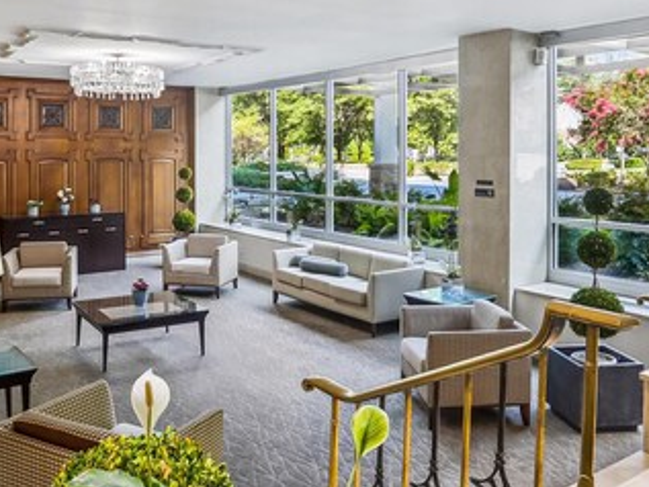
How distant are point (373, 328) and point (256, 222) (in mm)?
4329

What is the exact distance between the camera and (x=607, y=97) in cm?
571

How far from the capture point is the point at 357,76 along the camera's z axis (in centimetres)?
820

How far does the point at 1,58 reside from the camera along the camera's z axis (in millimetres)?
7072

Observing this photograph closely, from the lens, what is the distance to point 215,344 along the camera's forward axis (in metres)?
6.12

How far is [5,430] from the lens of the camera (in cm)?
282

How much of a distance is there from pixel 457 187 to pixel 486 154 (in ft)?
2.72

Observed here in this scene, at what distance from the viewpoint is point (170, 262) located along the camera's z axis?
316 inches

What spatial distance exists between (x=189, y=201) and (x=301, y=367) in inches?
212

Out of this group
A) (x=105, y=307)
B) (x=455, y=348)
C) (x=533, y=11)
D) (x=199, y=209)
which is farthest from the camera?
(x=199, y=209)

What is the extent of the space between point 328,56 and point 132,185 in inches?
174

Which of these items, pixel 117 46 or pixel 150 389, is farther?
pixel 117 46

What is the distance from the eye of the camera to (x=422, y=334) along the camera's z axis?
16.3 feet

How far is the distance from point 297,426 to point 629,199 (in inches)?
132

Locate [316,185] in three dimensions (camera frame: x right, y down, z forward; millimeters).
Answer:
(-123, -818, 9190)

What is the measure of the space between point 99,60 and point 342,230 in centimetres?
365

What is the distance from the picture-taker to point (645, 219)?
5599mm

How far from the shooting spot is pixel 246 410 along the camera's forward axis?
15.3 ft

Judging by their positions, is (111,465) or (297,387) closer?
(111,465)

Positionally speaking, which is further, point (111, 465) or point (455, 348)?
point (455, 348)

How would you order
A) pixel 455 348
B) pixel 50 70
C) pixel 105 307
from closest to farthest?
1. pixel 455 348
2. pixel 105 307
3. pixel 50 70

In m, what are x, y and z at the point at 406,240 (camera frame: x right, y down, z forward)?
(0.92, -0.06, 7.73)

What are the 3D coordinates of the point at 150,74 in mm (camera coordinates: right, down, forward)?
(-1701, -1652, 6350)
